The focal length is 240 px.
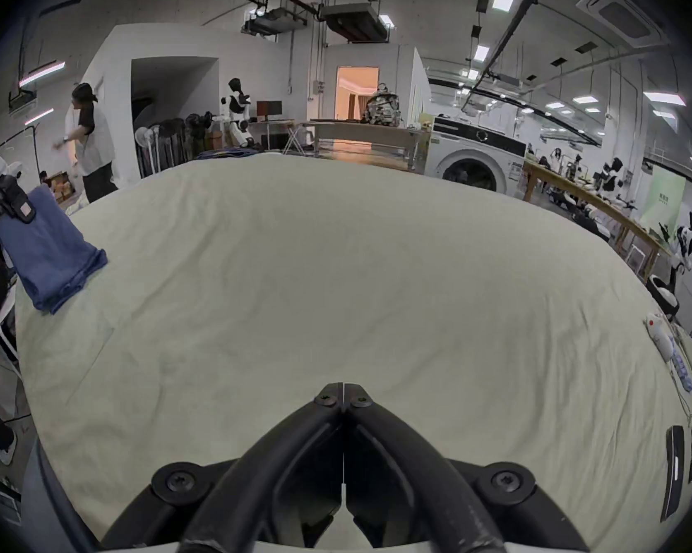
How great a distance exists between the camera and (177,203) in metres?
0.440

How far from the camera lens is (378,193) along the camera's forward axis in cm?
54.8

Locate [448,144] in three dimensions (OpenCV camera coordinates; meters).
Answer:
(0.591, -0.758, 1.138)

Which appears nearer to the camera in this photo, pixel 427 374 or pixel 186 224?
pixel 427 374

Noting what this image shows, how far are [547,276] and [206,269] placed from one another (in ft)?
1.760

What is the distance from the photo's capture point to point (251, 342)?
195 mm

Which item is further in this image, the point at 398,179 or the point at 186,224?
the point at 398,179

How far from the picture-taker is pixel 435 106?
605.9 cm

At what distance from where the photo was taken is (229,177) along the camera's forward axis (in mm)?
610

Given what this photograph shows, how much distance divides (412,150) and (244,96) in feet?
10.124

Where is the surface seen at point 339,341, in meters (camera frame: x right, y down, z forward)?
(-0.006, 0.058, 0.205)

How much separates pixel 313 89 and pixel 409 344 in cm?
659.4

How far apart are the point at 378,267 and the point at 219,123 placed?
210.01 inches

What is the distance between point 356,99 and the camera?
206.20 inches

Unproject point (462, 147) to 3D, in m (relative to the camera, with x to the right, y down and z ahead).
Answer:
(0.667, -0.741, 1.109)

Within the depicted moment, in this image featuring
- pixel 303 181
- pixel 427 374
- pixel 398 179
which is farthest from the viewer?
pixel 398 179

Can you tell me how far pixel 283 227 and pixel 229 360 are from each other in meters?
0.241

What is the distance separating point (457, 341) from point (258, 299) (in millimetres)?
208

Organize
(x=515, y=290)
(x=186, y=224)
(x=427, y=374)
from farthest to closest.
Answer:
(x=186, y=224)
(x=515, y=290)
(x=427, y=374)

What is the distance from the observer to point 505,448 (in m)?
0.123

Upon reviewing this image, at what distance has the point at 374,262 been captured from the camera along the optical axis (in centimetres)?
30.5

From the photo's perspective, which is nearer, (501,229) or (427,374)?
(427,374)

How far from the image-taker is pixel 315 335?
20.8 centimetres
